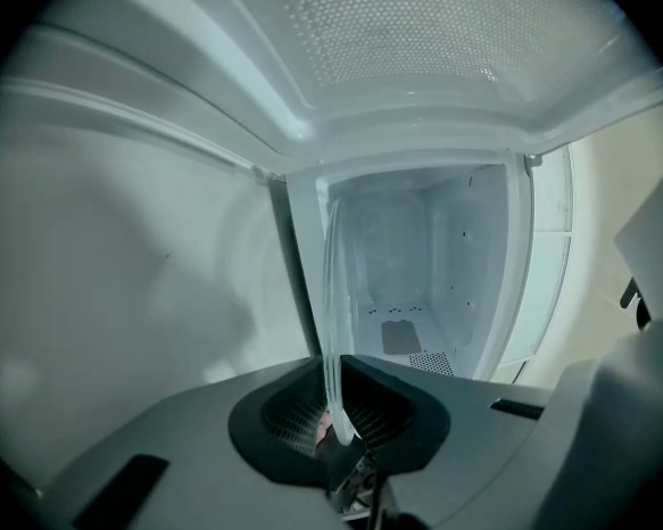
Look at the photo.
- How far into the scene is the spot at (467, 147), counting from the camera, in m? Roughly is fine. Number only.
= 0.10
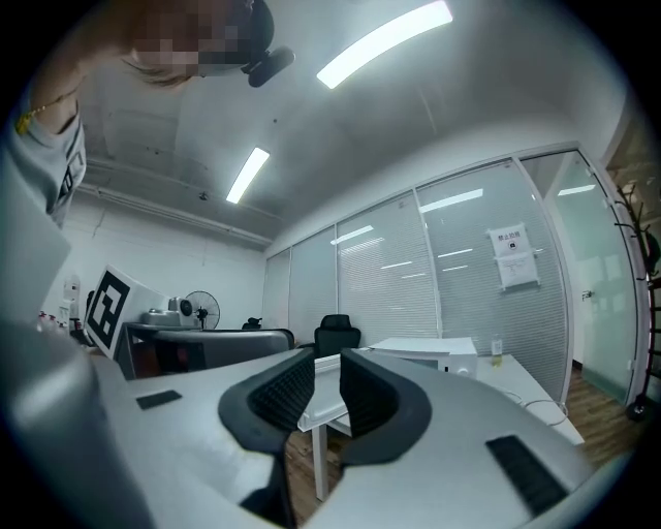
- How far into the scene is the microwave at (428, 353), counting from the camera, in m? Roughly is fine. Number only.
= 0.48
